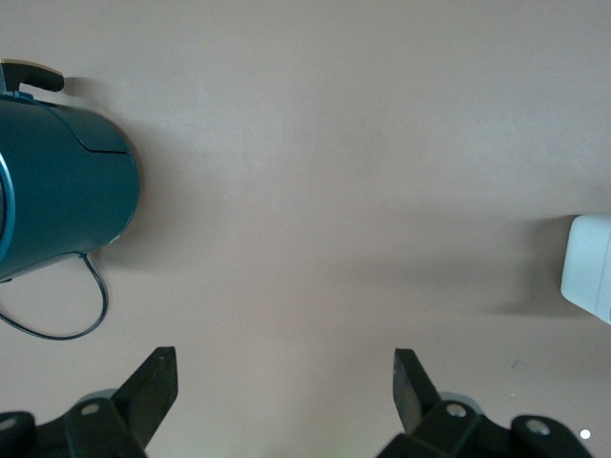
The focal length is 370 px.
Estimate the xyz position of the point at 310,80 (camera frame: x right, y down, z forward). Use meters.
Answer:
(0.003, -0.234, 0.565)

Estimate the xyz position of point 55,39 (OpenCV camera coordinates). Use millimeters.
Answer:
(-391, -299, 567)

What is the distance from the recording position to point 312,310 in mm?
620

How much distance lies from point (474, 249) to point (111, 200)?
0.559 m

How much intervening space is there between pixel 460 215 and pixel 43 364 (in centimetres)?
76.1

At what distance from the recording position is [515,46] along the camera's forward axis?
0.549 metres

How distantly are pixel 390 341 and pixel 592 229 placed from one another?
345 mm

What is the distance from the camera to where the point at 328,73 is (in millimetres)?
563

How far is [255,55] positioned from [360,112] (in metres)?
0.182

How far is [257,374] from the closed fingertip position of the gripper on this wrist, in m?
0.516

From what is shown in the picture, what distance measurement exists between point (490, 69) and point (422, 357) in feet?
1.550

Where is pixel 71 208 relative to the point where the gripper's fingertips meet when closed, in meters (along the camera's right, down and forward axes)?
(-0.277, -0.092, 0.280)

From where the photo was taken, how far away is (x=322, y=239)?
1.974 feet

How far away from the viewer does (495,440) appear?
0.100 metres

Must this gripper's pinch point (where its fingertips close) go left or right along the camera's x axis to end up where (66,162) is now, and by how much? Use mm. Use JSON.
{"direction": "left", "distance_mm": 277}

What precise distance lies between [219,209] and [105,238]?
175mm

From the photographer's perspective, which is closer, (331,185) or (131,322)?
(331,185)

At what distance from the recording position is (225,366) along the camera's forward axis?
0.640 metres

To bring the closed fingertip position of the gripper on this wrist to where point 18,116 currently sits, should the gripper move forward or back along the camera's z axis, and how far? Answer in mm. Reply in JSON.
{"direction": "forward", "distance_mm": 235}

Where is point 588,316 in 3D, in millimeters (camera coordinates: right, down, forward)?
(465, 138, 608)

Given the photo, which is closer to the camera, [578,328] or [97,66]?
[97,66]

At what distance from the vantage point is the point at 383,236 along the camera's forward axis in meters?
0.598

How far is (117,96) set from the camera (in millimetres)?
578

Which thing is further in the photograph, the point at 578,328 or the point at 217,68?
the point at 578,328

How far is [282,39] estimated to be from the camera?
0.557 m
